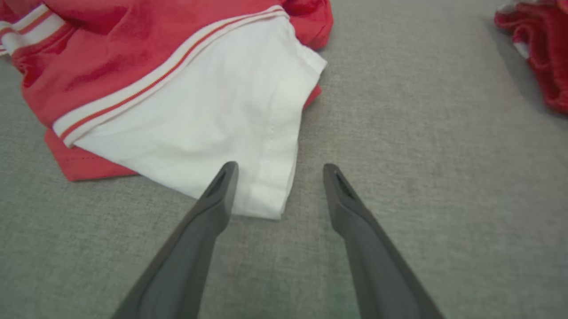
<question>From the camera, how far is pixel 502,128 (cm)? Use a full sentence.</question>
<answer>As far as I can tell, pixel 502,128 is 12.5cm from the camera.</answer>
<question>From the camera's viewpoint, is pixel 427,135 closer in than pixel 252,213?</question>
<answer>No.</answer>
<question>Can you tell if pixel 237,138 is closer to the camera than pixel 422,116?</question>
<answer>Yes.</answer>
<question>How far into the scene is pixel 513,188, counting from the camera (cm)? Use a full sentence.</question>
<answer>The estimated depth of pixel 513,188 from the camera is 10.6cm.</answer>
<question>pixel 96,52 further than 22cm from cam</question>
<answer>No.</answer>
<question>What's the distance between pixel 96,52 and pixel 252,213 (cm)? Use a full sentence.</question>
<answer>Going straight from pixel 96,52 to pixel 252,213 covers 14.5cm.</answer>
